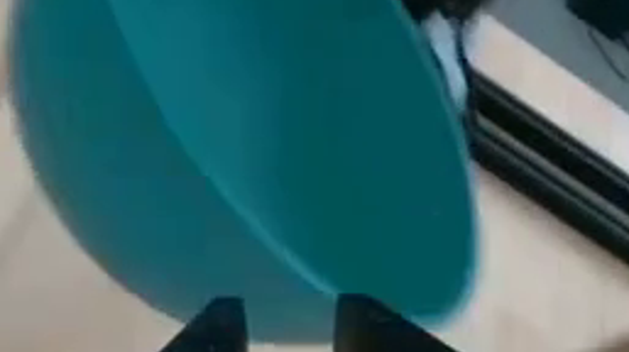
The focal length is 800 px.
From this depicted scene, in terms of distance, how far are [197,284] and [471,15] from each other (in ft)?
1.318

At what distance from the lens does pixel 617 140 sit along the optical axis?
27.29 inches

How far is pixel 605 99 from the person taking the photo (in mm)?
717

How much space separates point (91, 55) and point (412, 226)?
112 mm

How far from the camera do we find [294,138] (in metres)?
0.252

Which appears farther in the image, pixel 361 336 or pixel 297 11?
pixel 297 11

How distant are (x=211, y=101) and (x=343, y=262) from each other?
6.4 cm

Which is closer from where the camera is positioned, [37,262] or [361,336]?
[361,336]

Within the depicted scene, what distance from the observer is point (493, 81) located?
2.049ft

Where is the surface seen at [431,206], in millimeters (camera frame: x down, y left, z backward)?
(9, -32, -232)

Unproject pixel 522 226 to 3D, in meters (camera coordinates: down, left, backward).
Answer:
(0.035, -0.142, -0.577)

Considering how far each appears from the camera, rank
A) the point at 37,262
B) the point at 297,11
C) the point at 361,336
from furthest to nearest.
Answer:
the point at 37,262, the point at 297,11, the point at 361,336

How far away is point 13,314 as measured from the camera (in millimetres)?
354

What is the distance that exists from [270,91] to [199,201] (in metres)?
0.110

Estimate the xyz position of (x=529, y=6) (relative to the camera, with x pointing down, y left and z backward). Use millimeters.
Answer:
(-540, -669, -2637)

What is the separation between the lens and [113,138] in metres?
0.153

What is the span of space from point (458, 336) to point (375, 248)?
0.926 ft

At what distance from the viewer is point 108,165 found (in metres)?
0.156

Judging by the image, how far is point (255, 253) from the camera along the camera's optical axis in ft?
0.505

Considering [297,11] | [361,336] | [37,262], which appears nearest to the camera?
[361,336]

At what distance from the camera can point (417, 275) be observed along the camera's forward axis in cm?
21.5

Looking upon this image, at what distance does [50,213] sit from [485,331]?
0.274 metres
